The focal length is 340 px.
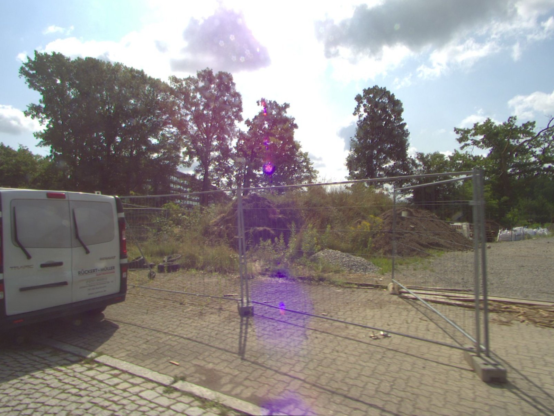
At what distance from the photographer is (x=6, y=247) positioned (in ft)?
13.2

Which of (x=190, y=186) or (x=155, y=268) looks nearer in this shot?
(x=155, y=268)

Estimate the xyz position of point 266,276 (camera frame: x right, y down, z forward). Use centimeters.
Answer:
(-27, 168, 867)

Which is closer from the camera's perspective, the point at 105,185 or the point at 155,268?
the point at 155,268

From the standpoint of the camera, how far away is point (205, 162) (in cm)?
5586

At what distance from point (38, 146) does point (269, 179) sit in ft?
125

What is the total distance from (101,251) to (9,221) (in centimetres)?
120

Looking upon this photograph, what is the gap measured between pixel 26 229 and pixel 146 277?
498 centimetres

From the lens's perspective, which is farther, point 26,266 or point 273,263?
point 273,263

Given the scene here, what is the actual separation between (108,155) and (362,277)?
6254cm

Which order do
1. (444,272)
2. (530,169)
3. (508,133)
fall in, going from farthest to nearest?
(508,133) > (530,169) > (444,272)

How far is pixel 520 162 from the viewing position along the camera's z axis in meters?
51.1

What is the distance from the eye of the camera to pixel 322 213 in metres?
13.9

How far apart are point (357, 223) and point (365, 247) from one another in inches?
59.9

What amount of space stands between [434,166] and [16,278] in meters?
49.2

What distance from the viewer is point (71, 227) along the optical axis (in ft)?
15.1

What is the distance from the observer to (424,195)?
160 feet

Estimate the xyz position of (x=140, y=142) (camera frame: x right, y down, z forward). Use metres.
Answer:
(-22.30, -10.24, 55.23)

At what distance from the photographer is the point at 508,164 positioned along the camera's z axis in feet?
176

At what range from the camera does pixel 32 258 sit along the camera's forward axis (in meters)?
4.18

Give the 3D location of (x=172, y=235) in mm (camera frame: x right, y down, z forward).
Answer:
(-4115, 1060, 13367)

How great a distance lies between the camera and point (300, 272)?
857 centimetres

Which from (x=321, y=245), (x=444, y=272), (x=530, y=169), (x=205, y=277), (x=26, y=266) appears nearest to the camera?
(x=26, y=266)
